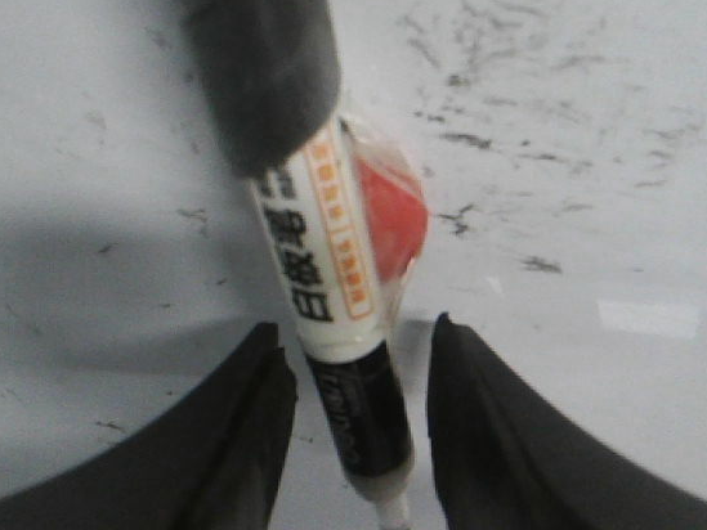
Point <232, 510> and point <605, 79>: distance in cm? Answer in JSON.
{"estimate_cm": 8.5}
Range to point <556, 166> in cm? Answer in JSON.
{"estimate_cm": 11.0}
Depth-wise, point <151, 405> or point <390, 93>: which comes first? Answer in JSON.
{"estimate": "point <390, 93>"}
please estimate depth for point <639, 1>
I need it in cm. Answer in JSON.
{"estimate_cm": 9.3}
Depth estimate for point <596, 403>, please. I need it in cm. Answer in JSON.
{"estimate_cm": 14.3}
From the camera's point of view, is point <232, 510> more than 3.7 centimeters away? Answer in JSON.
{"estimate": true}
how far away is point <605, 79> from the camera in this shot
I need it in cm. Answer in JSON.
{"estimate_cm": 10.0}
